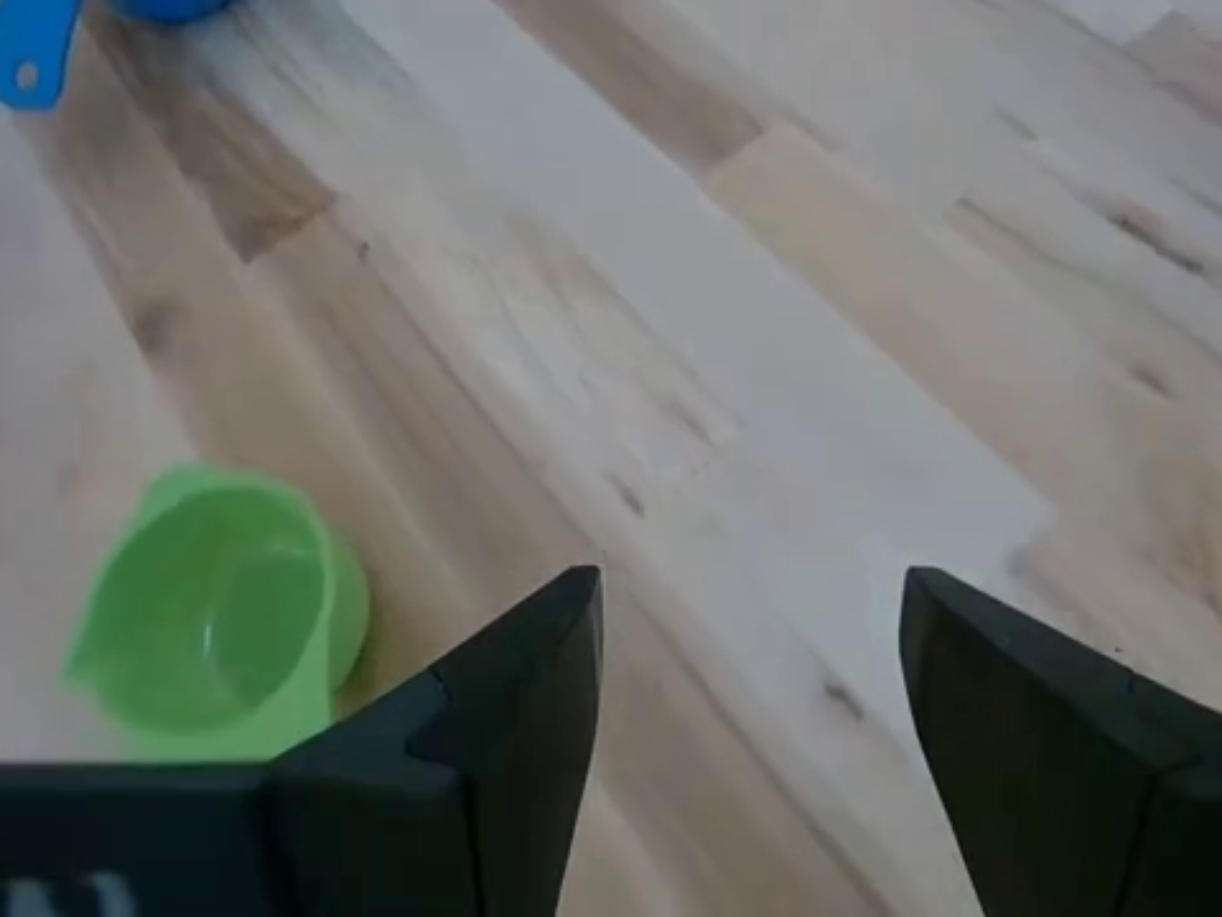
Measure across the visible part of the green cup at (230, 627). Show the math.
Physical size ≈ 6.9 cm
Opposite edges: (94, 582), (350, 667)
Size in the image = √((350 − 94)² + (667 − 582)²) = 270 px
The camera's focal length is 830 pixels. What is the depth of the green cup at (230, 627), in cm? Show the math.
Distance = focal length × physical size / size in the image = 830 × 6.9 / 270 = 21.2 cm
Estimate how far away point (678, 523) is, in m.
0.225
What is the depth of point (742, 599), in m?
0.214
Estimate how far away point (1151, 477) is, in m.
0.211
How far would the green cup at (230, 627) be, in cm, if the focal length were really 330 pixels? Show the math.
Distance = focal length × physical size / size in the image = 330 × 6.9 / 270 = 8.4 cm
